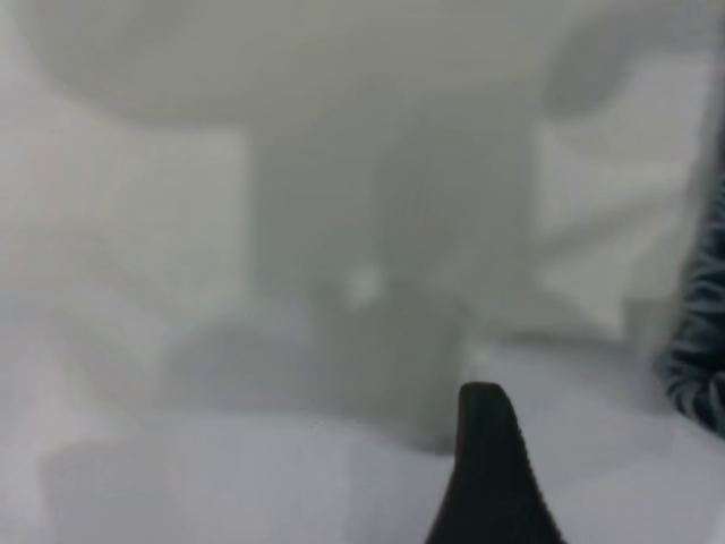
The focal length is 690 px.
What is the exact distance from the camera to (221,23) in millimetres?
127

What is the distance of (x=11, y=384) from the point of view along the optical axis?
13.7 cm

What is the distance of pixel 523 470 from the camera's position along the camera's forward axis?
96 mm

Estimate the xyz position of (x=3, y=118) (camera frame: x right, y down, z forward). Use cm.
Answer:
(-6.5, -2.9, 12.4)

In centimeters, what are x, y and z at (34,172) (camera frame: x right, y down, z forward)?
(-6.1, -2.0, 12.8)

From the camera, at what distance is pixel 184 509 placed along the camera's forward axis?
0.485ft

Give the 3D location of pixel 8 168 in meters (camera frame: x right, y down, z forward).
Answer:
(-0.065, -0.020, 0.126)

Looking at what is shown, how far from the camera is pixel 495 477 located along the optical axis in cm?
9.3

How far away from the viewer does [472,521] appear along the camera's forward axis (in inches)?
3.28

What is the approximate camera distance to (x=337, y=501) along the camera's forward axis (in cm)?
15.2

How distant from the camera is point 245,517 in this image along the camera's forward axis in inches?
5.99

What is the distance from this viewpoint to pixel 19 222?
0.130m
